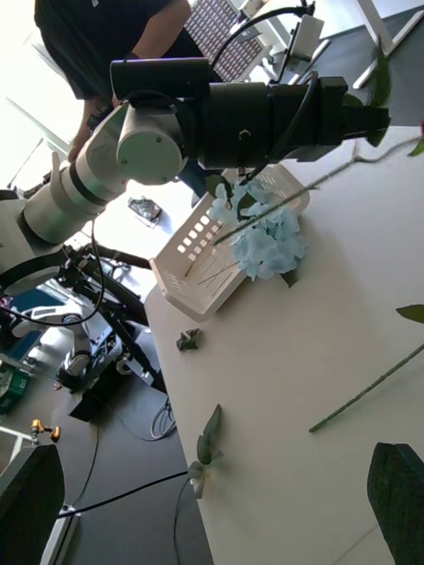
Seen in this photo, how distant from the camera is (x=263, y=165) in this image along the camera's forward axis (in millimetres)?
368

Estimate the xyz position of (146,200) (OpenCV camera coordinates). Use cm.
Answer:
(-72.5, -98.1, 410.1)

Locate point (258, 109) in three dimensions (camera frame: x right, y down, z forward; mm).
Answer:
(49, -169, 333)

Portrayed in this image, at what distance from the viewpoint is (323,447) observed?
1.451 feet

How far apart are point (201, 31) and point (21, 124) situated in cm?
223.9

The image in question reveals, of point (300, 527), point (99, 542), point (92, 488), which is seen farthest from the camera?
point (92, 488)

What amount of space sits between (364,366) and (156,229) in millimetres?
3554

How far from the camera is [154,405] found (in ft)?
6.819

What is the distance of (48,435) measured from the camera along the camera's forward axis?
2896 mm

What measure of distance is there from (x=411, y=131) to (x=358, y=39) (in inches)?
108.95

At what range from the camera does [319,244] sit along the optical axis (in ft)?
2.162

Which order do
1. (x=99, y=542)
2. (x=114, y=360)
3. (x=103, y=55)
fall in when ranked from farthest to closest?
1. (x=114, y=360)
2. (x=99, y=542)
3. (x=103, y=55)

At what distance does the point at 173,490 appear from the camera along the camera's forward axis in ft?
5.211

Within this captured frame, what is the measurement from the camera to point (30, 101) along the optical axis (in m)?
3.817

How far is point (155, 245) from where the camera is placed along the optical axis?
3565mm

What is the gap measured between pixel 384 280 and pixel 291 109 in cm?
30.3

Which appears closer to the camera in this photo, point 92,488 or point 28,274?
point 28,274

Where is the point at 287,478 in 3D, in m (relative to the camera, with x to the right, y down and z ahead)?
(0.105, 0.257, 0.455)

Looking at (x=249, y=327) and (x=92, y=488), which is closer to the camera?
(x=249, y=327)

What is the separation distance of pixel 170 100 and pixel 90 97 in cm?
96.5

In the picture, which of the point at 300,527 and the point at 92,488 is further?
the point at 92,488

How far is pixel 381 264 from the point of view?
0.530 metres

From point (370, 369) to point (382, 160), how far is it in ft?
1.379
